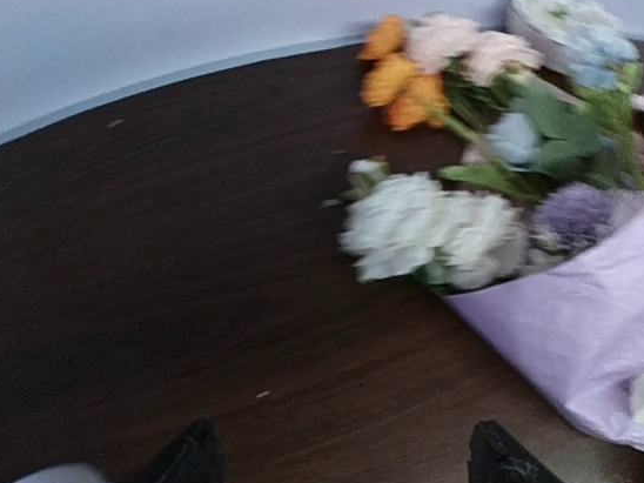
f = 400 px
farther object (the spot at pixel (288, 337) | the spot at pixel (321, 205)) - the spot at pixel (321, 205)
the spot at pixel (611, 240) distance to camera - 15.6 cm
the spot at pixel (558, 398) depth - 18.6 cm
real distance the spot at pixel (321, 205) to the spot at pixel (558, 398) - 20.7 cm
depth of the spot at pixel (161, 69) - 35.7 cm
